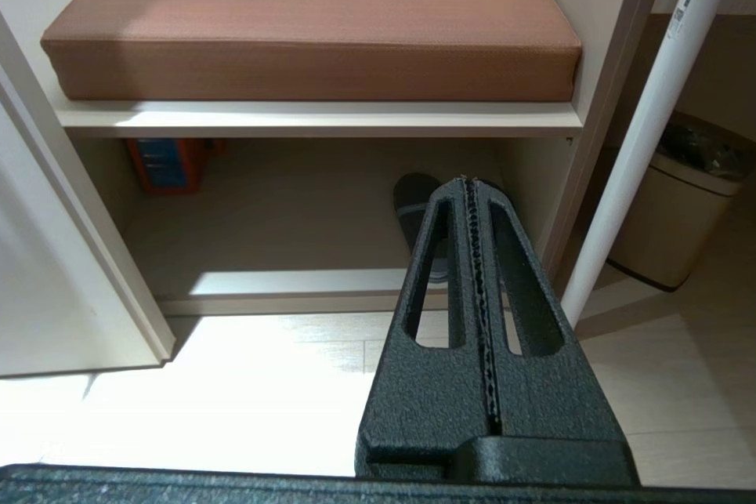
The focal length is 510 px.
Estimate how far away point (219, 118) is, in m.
0.657
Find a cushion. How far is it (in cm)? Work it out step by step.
Location: (212, 19)
Edge pixels: (56, 20), (566, 20)
Span in the image = 566 - 56 = 510 px
True span: about 66.5 cm
Depth = focal length * true span / span in the image = 510 * 66.5 / 510 = 66.5 cm
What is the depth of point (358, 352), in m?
0.899
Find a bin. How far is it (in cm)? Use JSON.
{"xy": [703, 161], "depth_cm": 83.6}
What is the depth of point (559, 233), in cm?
82.4
